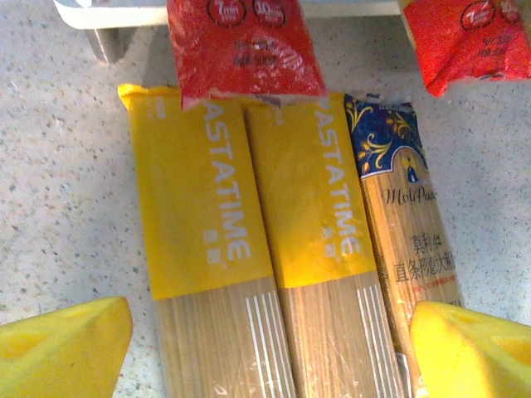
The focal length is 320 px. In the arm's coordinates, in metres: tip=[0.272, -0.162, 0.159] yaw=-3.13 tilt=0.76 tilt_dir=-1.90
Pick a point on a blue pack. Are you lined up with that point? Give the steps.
Blue pack: at (406, 215)
Where the gripper would land if it went straight down: (213, 293)
Error right in the picture ~ 0.147 m
Error up in the picture ~ 0.057 m
Picture right, in the arm's axes = (cos(yaw), sin(yaw)) = (cos(-3.13), sin(-3.13)) = (-1.000, -0.012)
Picture up, in the arm's axes = (-sin(yaw), cos(yaw)) = (0.012, -1.000)
Move = error right * picture right + error up * picture up = 0.147 * (-1.000, -0.012) + 0.057 * (0.012, -1.000) = (-0.146, -0.059) m
Target = tip + move = (0.272, -0.162) + (-0.146, -0.059) = (0.126, -0.221) m
Distance to move = sqrt((-0.146)**2 + (-0.059)**2) = 0.157 m
Lined up (within 0.02 m)? 0.157 >= 0.02, so no
